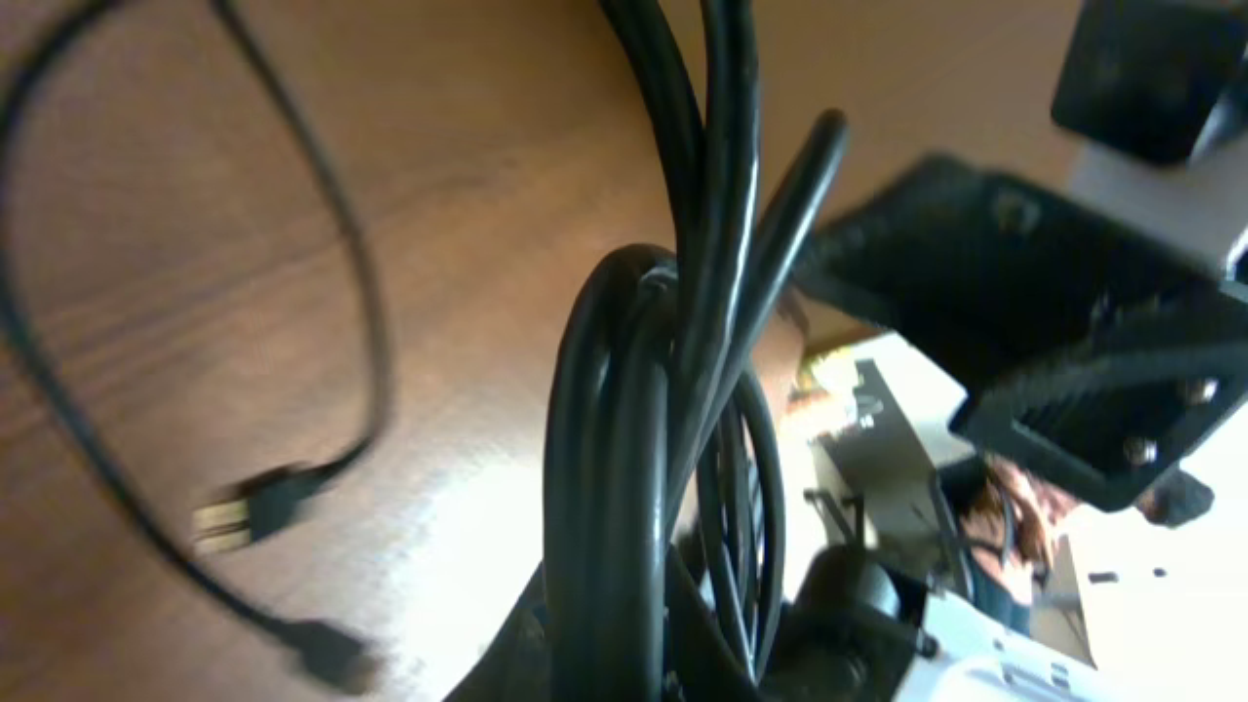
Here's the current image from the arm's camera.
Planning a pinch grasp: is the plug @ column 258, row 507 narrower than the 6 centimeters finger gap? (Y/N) Y
